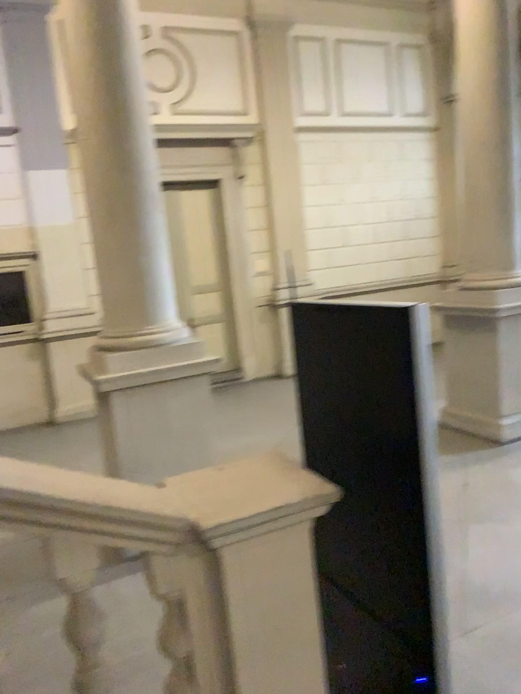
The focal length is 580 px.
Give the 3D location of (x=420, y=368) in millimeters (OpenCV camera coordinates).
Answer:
(465, 70, 1691)

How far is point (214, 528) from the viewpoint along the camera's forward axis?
5.24 ft

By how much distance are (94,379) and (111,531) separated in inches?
96.4

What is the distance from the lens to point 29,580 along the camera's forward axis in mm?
3900

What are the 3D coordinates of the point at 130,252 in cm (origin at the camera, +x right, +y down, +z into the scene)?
(-92, -65, 405)

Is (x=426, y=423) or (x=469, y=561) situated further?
(x=469, y=561)

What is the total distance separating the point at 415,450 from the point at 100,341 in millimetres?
2877

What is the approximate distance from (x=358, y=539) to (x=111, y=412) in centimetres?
235

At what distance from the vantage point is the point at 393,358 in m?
1.74

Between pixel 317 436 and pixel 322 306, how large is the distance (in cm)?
51

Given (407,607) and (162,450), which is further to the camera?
(162,450)

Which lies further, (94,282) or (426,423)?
(94,282)

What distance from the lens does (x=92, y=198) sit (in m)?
3.97

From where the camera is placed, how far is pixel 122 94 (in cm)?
391

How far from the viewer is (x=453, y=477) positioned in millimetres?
4789

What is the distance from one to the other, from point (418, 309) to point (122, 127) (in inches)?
118

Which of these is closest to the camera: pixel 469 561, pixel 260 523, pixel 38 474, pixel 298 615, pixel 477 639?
pixel 38 474

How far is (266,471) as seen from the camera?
1922 millimetres

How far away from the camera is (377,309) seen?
1.79 meters

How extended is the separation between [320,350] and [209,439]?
2.44 meters

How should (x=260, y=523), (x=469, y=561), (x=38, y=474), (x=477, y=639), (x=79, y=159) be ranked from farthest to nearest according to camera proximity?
(x=79, y=159)
(x=469, y=561)
(x=477, y=639)
(x=260, y=523)
(x=38, y=474)

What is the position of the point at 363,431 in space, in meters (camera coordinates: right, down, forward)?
(0.34, 0.29, 1.94)

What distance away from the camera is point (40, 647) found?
3.19 m
